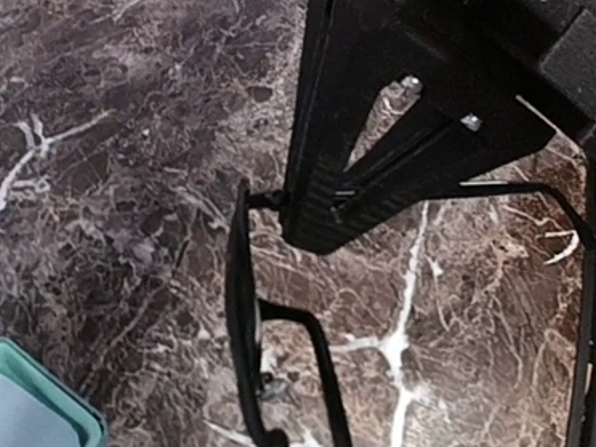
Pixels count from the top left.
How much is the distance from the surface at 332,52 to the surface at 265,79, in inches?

Approx. 9 inches.

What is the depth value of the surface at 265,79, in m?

Approx. 0.35 meters.

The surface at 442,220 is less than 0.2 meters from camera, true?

No.

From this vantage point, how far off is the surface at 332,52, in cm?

Approx. 13 centimeters.

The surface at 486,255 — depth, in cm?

Approx. 32 centimeters.

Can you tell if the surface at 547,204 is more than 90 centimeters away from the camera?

No.

